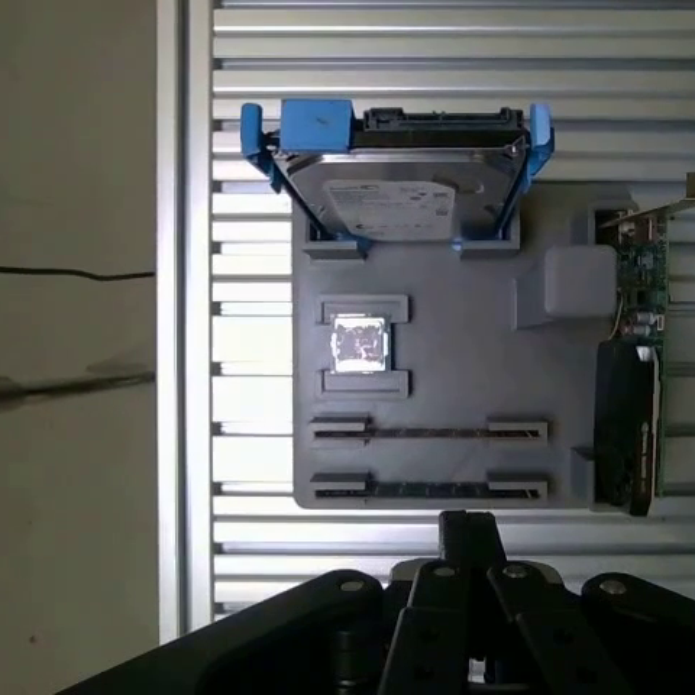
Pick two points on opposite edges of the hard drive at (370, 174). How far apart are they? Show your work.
Real size ≈ 11.0 cm
Edges: (265, 172), (530, 179)
Size in the image = √((530 − 265)² + (179 − 172)²) = 265 px
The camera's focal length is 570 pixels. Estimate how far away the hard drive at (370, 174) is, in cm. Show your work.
Distance = focal length × real size / size in the image = 570 × 11.0 / 265 = 23.7 cm
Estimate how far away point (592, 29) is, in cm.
36.5
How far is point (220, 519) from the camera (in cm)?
37.6
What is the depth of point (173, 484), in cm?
37.4
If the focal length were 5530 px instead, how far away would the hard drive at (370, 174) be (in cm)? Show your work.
Distance = focal length × real size / size in the image = 5530 × 11.0 / 265 = 229.5 cm
